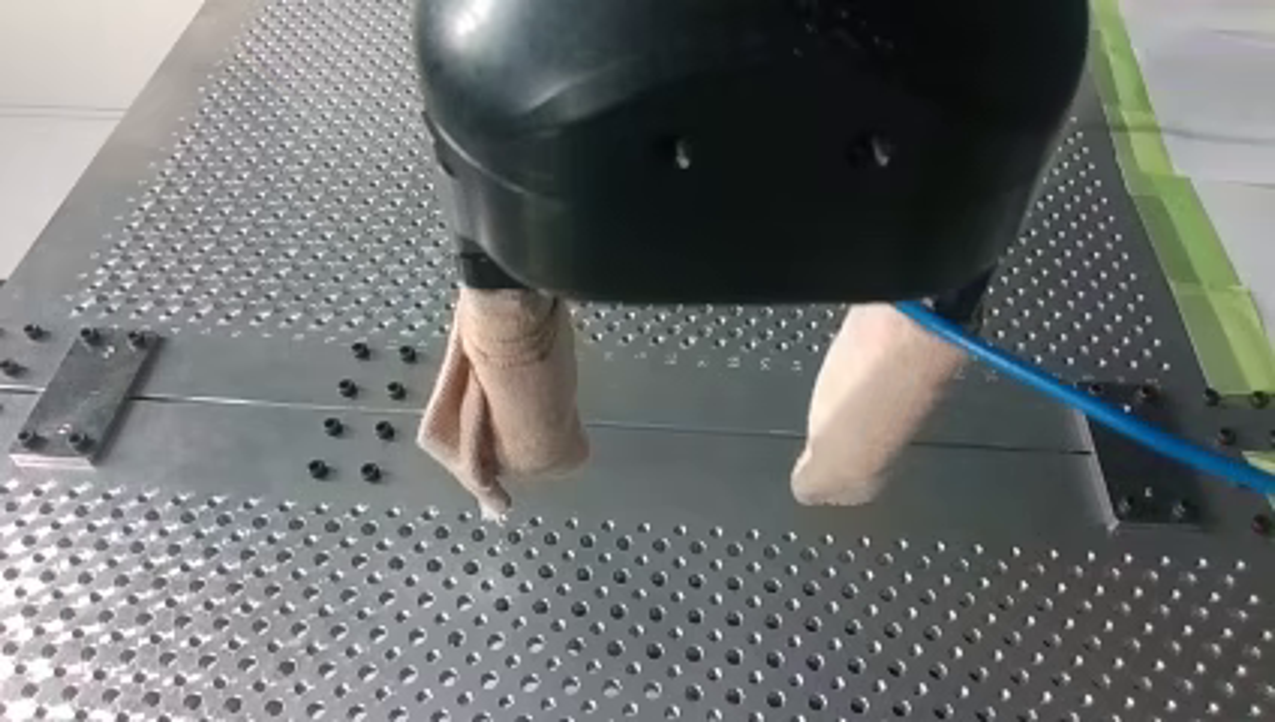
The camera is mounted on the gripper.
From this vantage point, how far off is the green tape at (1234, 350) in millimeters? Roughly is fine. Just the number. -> 593
